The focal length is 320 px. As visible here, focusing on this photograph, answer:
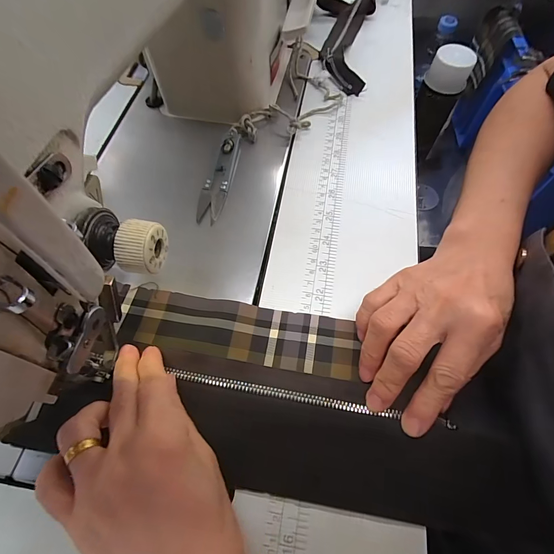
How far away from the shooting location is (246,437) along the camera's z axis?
0.659 ft

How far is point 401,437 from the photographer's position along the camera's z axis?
20.0cm

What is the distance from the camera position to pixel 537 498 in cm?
18.0

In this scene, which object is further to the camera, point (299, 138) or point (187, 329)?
point (299, 138)

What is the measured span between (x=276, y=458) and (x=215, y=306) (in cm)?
10.8

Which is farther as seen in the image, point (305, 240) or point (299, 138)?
point (299, 138)

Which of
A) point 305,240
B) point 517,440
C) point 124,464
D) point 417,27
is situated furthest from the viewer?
point 417,27

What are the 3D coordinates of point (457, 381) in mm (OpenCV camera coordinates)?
(102, 59, 184)

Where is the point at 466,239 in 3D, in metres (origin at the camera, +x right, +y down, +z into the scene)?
(0.135, -0.027, 0.232)

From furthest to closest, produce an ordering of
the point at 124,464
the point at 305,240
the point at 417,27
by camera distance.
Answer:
1. the point at 417,27
2. the point at 305,240
3. the point at 124,464

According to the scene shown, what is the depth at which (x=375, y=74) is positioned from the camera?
1.233ft

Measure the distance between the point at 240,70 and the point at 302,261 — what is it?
185 millimetres

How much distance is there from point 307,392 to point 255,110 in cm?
27.4

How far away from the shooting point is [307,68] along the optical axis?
0.39 metres

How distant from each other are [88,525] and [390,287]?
203 millimetres

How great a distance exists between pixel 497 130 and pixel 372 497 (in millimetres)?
304

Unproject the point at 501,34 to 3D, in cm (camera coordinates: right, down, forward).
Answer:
(37.0, -40.0, 53.4)

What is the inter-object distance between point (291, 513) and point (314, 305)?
129mm

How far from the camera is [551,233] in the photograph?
0.22 meters

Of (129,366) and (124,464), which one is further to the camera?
(129,366)

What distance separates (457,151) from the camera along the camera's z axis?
0.66 m

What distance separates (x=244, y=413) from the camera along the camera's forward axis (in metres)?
0.21

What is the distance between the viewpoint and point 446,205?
1.983 feet
